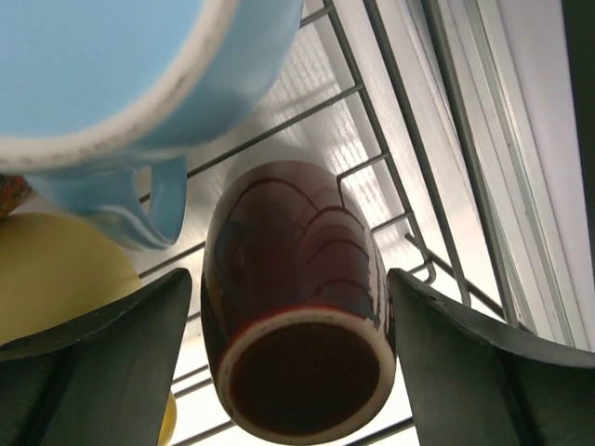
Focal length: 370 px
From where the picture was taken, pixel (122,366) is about 8.8 centimeters away.
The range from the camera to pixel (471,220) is 19.3 centimeters.
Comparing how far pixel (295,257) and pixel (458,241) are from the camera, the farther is pixel (458,241).
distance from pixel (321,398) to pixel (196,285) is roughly 11.4 centimeters
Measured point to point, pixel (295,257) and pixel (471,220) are 13.9 centimeters apart.
